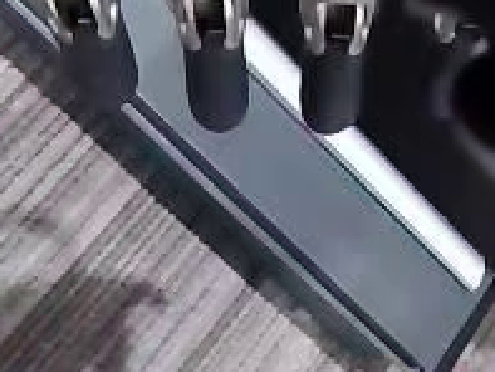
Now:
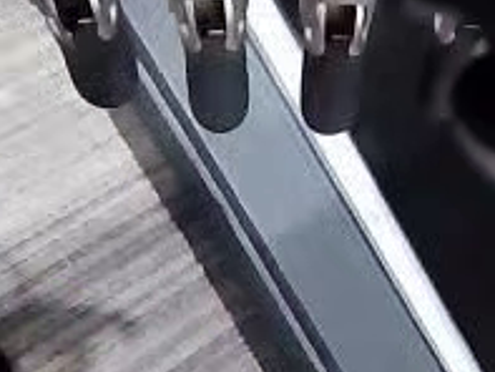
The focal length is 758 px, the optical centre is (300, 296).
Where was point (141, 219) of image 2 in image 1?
[11, 103]
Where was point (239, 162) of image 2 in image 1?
hidden
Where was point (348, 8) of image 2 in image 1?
on the gripper
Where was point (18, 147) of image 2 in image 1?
out of view
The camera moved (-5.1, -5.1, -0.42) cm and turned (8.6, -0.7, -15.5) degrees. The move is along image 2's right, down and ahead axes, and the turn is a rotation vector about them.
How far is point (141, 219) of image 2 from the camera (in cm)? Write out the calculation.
Match in image 1: (11, 103)
Lens distortion: small
Corrected for the turn = (11, 103) rotated by (-8.6, 0.7, 15.5) degrees = (75, 154)
Shift in x = 75 - 141 = -66 px
Pixels from centre = 75 - 300 = -225 px
Depth = (focal length * move right - pixels from centre * move ahead) / shift = (758 * (-5.1) - (-225) * (-0.42)) / (-66) = (-3865.8 - 94.5) / (-66) = -3960.3 / (-66) = 60.0 cm
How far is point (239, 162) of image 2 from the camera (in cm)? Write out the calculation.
Match in image 1: hidden, so can't triangulate
Depth by eye: about 47.9 cm
